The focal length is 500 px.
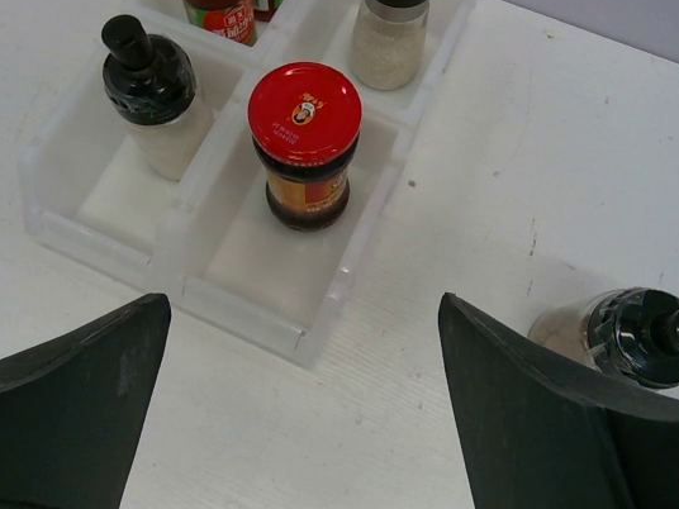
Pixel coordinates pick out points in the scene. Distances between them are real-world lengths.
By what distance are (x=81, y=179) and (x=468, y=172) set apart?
323 mm

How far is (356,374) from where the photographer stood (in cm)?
37.8

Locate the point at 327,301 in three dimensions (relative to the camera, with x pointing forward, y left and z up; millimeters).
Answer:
(318, 8, -30)

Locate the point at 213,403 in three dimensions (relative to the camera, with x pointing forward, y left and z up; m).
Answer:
(0.368, 0.095, -0.111)

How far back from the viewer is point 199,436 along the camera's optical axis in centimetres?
36.1

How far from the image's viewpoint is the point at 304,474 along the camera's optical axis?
0.357 meters

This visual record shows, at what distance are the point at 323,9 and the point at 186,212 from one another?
0.209 m

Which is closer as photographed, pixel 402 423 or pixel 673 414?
pixel 673 414

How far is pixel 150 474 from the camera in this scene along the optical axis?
352mm

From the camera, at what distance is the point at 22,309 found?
14.99 inches

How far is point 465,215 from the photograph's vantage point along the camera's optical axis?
1.373 ft

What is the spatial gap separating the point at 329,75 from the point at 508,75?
240mm

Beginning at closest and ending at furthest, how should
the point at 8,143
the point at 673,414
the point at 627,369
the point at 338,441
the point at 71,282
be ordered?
the point at 673,414 → the point at 627,369 → the point at 338,441 → the point at 71,282 → the point at 8,143

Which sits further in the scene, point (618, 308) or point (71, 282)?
point (71, 282)

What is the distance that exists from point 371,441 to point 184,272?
183mm

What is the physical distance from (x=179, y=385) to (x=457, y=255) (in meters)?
0.242

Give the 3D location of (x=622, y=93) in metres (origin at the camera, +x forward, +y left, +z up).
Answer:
(0.458, -0.259, 0.148)

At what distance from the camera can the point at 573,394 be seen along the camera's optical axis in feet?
0.259

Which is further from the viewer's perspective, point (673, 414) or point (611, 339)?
point (611, 339)

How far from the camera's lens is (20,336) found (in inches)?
14.75

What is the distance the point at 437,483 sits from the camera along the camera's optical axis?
35.9 cm

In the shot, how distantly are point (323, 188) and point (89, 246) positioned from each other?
7.04 inches

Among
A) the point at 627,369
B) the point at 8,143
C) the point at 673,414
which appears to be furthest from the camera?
the point at 8,143
